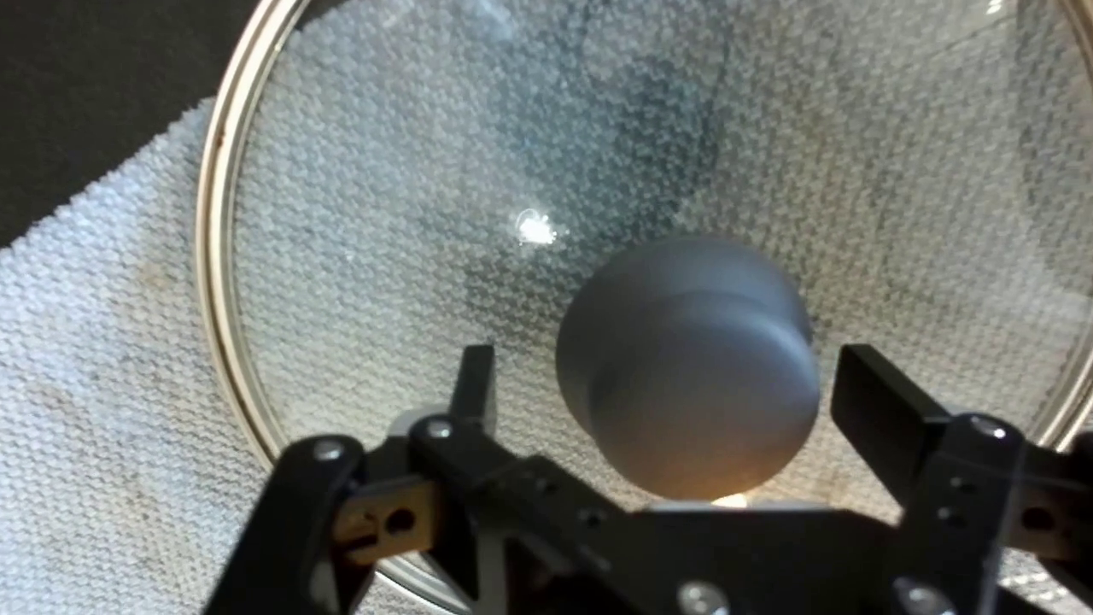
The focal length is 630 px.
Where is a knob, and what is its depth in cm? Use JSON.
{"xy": [704, 385], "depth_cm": 13.5}
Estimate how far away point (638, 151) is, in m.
0.17
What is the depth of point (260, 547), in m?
0.09
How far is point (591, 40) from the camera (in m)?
0.16
